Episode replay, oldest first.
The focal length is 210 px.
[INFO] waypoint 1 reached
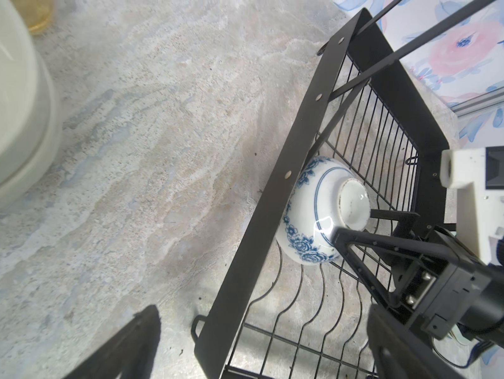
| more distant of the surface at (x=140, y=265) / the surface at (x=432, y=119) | surface at (x=432, y=119) |
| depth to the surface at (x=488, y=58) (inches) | 18 |
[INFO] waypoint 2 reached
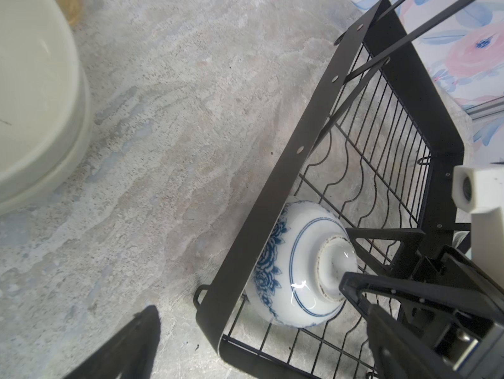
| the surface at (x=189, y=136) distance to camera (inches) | 8 |
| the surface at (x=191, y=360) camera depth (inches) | 7 |
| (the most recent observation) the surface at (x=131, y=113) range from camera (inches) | 7 |
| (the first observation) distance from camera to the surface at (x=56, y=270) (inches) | 6 |
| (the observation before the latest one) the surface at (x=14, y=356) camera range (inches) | 6 |
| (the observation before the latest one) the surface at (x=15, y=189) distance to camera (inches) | 4 |
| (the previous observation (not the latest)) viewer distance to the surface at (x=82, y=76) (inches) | 7 |
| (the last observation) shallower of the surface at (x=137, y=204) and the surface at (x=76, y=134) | surface at (x=76, y=134) |
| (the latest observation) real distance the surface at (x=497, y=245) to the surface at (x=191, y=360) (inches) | 10 |
